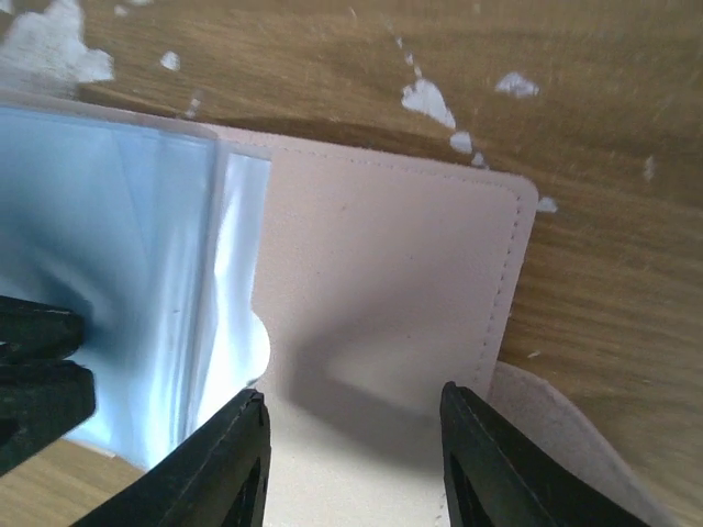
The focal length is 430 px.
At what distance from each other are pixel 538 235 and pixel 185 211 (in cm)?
8.4

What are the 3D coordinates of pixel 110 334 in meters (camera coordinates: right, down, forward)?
(-0.069, 0.020, 0.120)

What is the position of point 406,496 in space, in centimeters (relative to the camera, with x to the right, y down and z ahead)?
(1.3, 5.6, 10.4)

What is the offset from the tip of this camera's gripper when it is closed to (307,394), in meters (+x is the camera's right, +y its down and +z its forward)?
(-0.012, -0.001, 0.010)

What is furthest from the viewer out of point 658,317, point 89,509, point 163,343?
point 89,509

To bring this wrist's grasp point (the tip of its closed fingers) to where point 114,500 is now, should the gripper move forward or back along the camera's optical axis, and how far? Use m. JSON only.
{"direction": "back", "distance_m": 0.041}

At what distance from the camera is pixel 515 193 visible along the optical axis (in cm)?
8.8

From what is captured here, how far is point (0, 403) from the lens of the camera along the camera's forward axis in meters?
0.087

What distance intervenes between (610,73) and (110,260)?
0.128m

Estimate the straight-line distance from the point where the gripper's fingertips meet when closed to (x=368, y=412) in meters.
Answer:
0.008

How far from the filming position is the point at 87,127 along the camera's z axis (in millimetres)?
110

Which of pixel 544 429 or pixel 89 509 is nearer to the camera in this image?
pixel 544 429

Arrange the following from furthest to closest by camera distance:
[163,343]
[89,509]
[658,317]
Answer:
[89,509] > [163,343] > [658,317]

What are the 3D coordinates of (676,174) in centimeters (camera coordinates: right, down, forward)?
(6.6, -1.9, 8.7)

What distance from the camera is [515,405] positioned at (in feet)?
0.328

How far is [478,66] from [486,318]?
55 millimetres

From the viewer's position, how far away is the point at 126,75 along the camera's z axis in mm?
115

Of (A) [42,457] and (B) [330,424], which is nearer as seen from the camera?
(B) [330,424]

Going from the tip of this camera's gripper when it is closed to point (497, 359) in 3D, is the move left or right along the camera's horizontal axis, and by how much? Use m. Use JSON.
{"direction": "right", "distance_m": 0.034}

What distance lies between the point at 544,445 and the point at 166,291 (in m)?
0.101

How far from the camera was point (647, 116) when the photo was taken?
8.7 centimetres

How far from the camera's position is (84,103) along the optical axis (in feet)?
0.391

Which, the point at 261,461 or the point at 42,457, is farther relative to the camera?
the point at 42,457

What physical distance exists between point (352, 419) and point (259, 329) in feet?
0.103

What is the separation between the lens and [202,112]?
0.111 m

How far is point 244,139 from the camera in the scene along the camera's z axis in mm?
102

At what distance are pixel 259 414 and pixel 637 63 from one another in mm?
107
